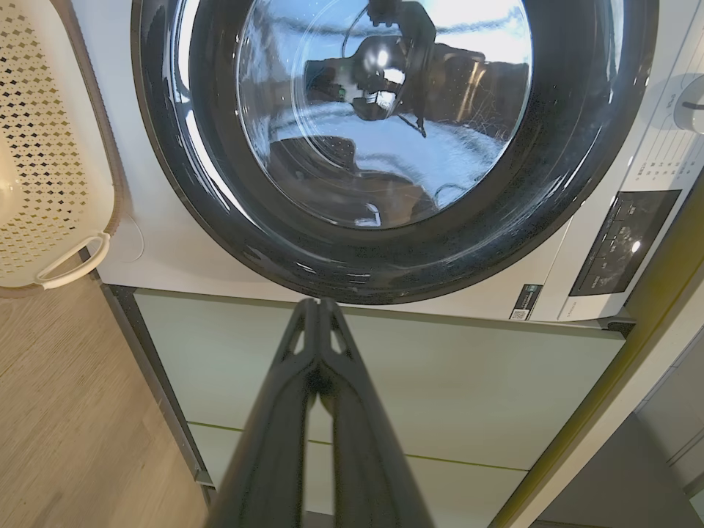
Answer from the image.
which of the cabinet located at (438, 381) and the surface at (268, 172) does the camera see from farther away
Answer: The cabinet located at (438, 381)
Of the surface at (158, 302) and the surface at (11, 126), is the latter farther from the camera? (yes/no)
Answer: No
The surface at (93, 435) nearer to the lens than the surface at (240, 134)? (yes/no)
Answer: No
What is the distance between the camera and the surface at (386, 213)? Round it.
Answer: 45 cm
What is the distance between the camera and the surface at (390, 122)? Round it.
Answer: 40 cm
The surface at (268, 172) and the cabinet located at (438, 381): distance? Round it.
Answer: 44 cm
